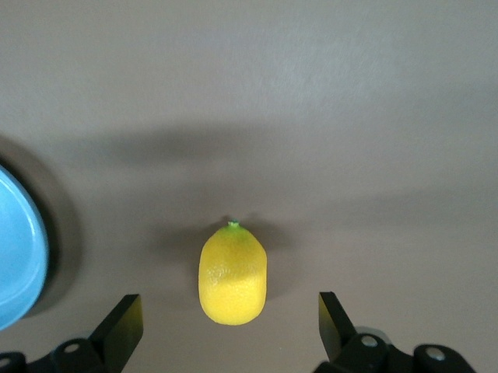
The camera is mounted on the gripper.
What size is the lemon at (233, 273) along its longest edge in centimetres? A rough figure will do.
about 9 cm

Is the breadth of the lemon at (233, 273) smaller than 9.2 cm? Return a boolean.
true

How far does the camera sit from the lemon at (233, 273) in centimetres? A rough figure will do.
about 24 cm

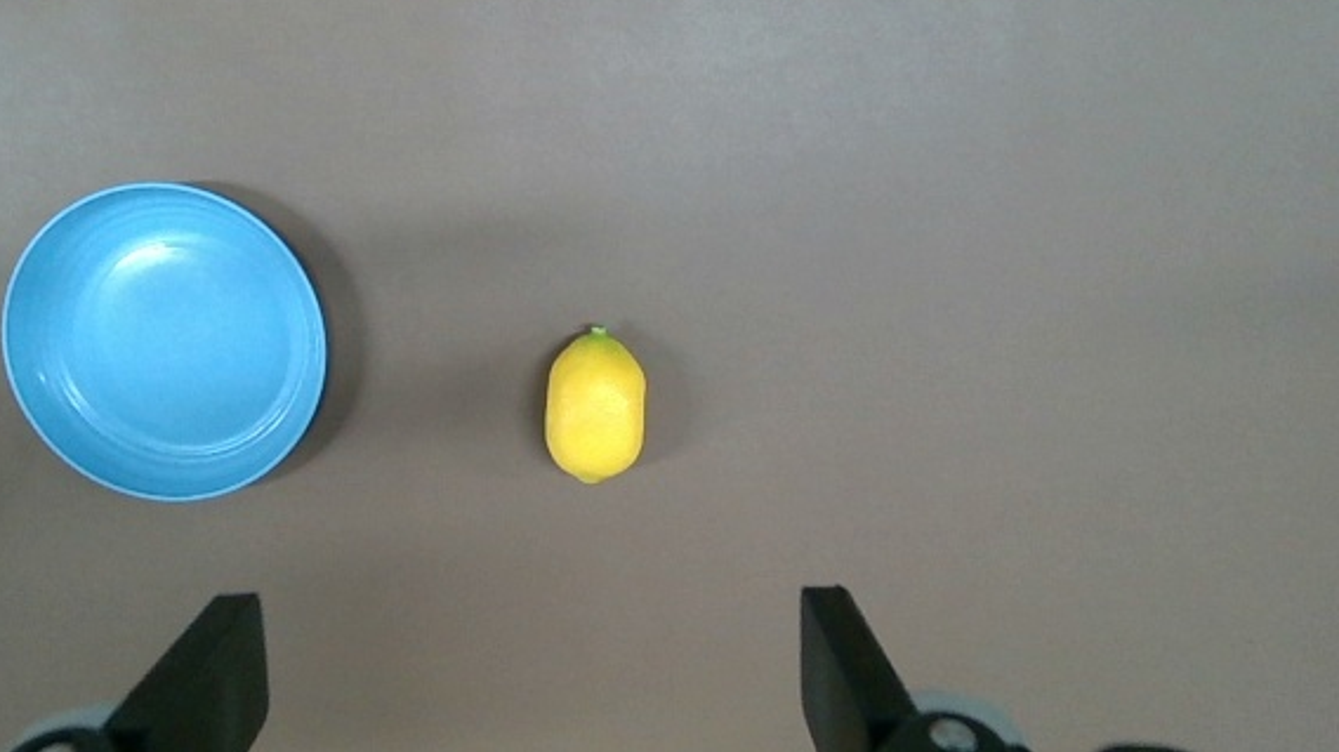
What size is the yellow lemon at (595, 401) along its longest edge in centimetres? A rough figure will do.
about 9 cm

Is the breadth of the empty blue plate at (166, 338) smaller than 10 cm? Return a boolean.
false

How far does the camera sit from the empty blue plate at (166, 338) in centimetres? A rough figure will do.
about 57 cm

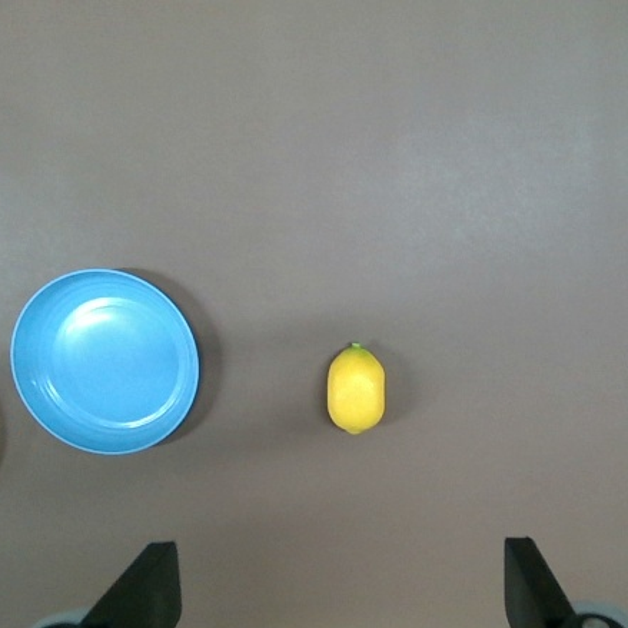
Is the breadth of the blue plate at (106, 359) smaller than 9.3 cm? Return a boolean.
false

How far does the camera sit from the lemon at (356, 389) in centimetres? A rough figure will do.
about 54 cm

